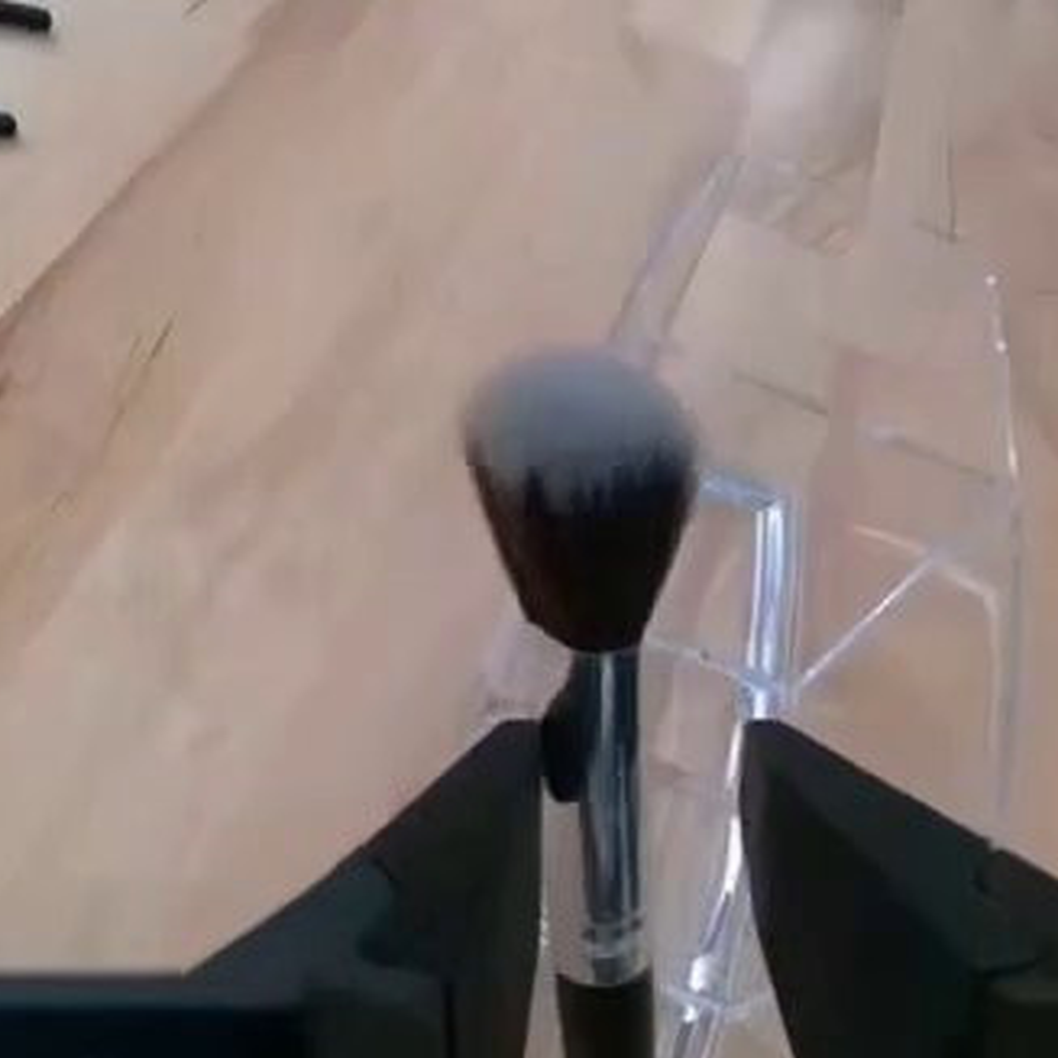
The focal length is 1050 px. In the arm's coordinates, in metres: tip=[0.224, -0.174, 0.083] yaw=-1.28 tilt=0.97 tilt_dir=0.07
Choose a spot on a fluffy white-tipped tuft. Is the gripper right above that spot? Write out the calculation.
Fluffy white-tipped tuft: pixel (584, 486)
Spot straight below the gripper: (449, 983)
Offset right in the picture ≈ -0.016 m, after correcting for the viewing angle (in raw pixels, the point is right of the landing spot)
Offset up in the picture ≈ 0.012 m
Picture right, in the arm's axes = (cos(yaw), sin(yaw)) = (cos(-1.28), sin(-1.28)) = (0.287, -0.958)
Picture up, in the arm's axes = (-sin(yaw), cos(yaw)) = (0.958, 0.287)
Move = offset right * picture right + offset up * picture up = -0.016 * (0.287, -0.958) + 0.012 * (0.958, 0.287) = (0.007, 0.019) m
Goal = tip + move = (0.224, -0.174) + (0.007, 0.019) = (0.231, -0.155) m
Length of the move = sqrt(0.007^2 + 0.019^2) = 0.02025 m
Lined up (within 0.02 m)? 0.02025 >= 0.02, so no
